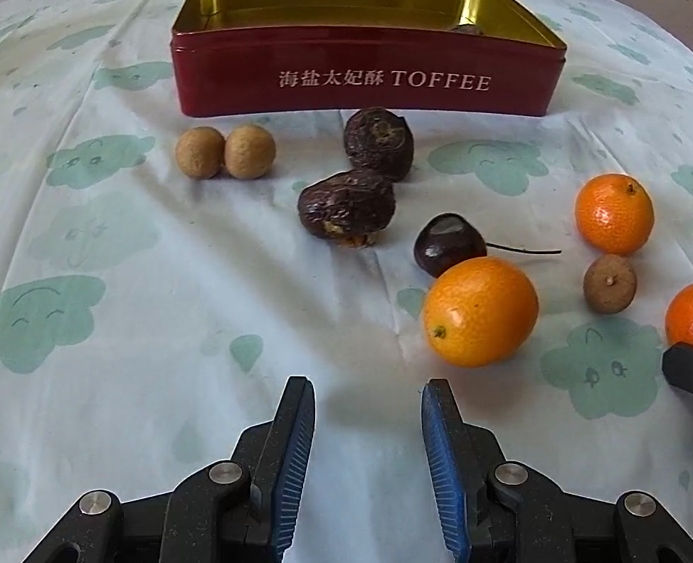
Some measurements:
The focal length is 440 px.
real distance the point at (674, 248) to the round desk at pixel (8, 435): 325 millimetres.
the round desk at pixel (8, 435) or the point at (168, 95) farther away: The point at (168, 95).
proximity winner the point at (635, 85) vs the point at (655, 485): The point at (655, 485).
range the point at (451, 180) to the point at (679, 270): 136 millimetres.
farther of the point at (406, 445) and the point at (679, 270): The point at (679, 270).
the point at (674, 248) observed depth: 194 millimetres.
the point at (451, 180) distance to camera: 206 millimetres.
